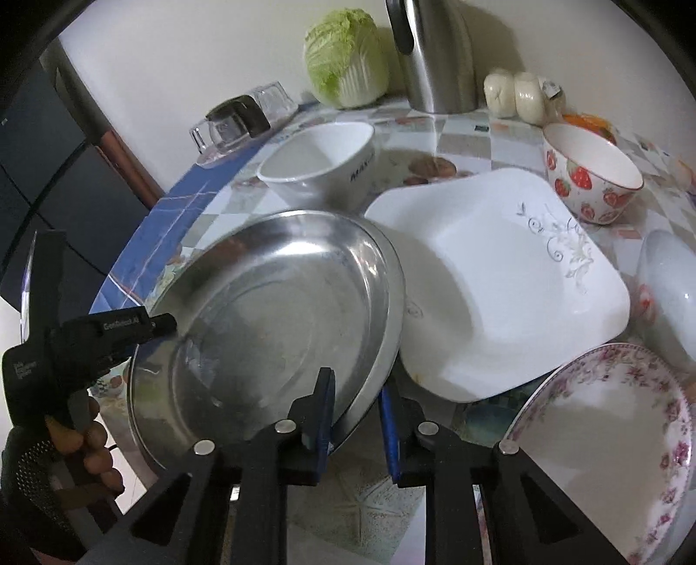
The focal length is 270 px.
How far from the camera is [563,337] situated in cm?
12.7

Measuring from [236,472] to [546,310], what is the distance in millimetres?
192

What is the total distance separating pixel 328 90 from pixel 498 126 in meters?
0.296

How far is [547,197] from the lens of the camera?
6.53 inches

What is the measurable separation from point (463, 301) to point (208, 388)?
202 millimetres

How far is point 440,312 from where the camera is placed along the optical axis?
16.8cm

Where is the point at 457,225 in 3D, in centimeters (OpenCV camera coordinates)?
(8.5, -6.6, 19.9)

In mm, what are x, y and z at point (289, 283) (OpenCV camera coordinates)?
(-51, -19, 211)

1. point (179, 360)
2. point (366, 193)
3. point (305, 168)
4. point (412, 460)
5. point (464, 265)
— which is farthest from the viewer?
point (305, 168)

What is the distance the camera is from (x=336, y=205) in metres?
0.231

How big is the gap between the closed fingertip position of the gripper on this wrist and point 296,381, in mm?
58

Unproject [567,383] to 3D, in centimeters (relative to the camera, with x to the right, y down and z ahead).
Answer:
(12.2, 4.4, 11.1)

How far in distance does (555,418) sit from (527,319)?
68 millimetres

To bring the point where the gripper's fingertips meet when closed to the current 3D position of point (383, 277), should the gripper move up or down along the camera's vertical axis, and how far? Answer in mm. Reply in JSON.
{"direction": "up", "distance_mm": 54}

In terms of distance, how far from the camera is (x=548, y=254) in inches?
6.44

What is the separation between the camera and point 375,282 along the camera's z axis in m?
0.167

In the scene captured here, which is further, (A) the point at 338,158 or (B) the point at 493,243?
(A) the point at 338,158

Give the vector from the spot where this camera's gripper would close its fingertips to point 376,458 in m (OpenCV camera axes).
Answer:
(0.013, 0.054, 0.011)

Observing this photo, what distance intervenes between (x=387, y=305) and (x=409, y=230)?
3.36 inches

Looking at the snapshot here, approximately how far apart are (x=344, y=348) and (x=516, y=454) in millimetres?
122

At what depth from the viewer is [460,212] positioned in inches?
7.88

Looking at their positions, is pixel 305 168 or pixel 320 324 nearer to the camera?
pixel 320 324

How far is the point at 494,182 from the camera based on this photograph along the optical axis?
0.189 m

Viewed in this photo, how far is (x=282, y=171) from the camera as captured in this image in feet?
0.835

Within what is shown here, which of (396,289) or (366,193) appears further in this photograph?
(366,193)

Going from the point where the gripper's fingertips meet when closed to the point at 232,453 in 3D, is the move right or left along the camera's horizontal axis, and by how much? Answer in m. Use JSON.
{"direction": "left", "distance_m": 0.039}

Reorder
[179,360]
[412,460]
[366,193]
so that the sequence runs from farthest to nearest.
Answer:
1. [366,193]
2. [179,360]
3. [412,460]
